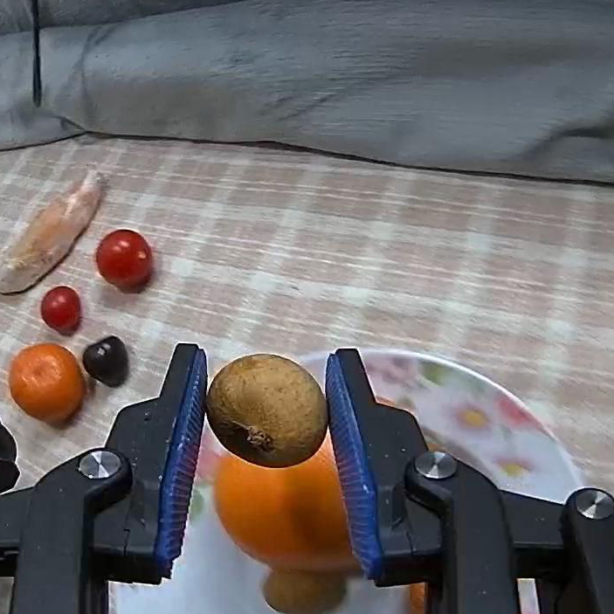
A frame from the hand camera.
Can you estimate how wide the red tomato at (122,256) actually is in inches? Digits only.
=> 1.2
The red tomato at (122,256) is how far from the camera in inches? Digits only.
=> 11.0
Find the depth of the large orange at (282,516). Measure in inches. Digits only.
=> 5.8
